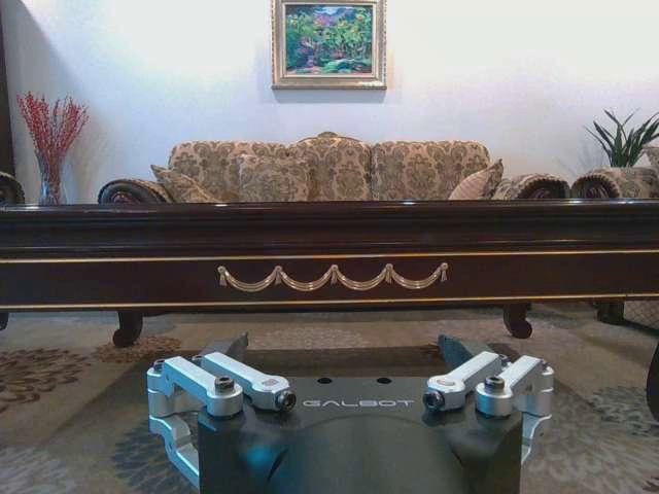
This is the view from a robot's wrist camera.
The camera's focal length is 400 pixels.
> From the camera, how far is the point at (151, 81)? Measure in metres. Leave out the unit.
2.750
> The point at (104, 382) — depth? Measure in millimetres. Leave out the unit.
1178
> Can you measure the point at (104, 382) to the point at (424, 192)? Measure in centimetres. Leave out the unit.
196.7
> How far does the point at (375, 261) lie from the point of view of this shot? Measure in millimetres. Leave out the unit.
798
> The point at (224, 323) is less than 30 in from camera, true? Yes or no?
No
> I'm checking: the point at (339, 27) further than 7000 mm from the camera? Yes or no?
No
